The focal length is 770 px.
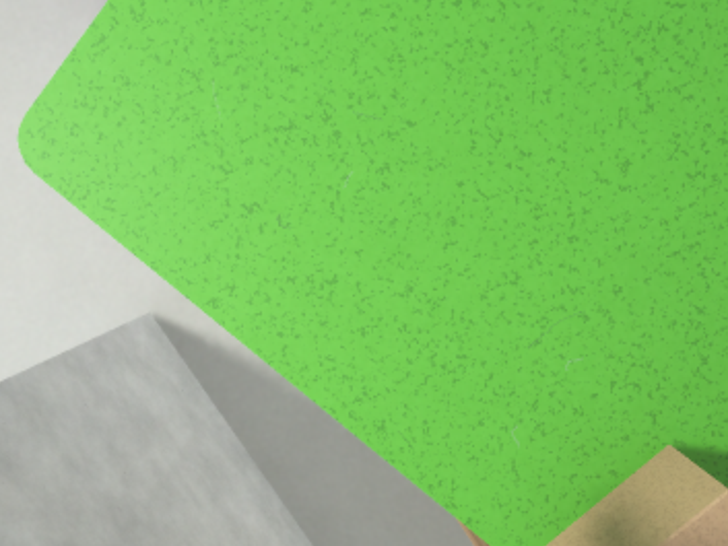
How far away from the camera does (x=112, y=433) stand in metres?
0.714

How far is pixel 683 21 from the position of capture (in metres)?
0.258

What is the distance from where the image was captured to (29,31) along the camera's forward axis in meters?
1.003

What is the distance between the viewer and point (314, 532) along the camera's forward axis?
1.052 metres

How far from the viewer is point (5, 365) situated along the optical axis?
1034mm

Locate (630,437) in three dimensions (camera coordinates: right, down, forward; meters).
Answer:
(0.093, 0.058, 0.269)

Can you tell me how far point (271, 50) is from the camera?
259 mm

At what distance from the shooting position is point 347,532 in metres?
1.052

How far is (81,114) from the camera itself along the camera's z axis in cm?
26.0

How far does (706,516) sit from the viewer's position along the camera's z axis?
22.3 centimetres
